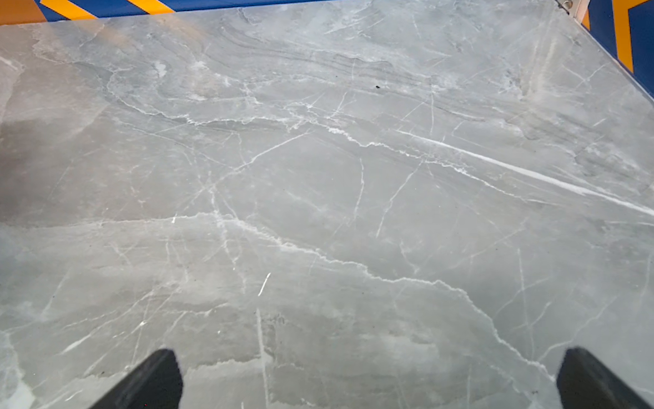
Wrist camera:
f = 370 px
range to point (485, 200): 8 in
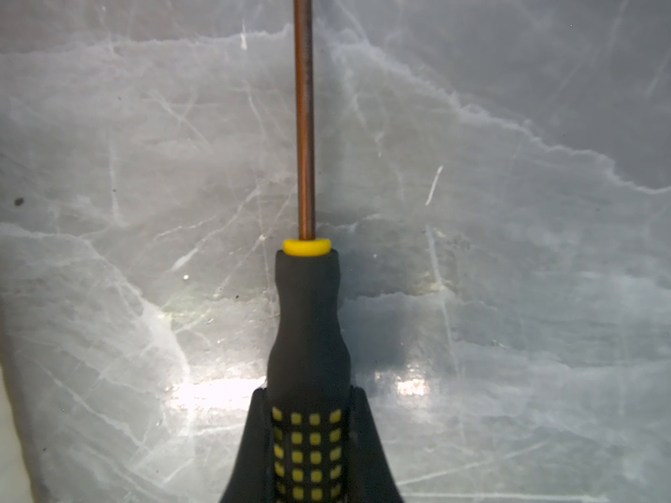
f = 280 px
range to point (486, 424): 4 in
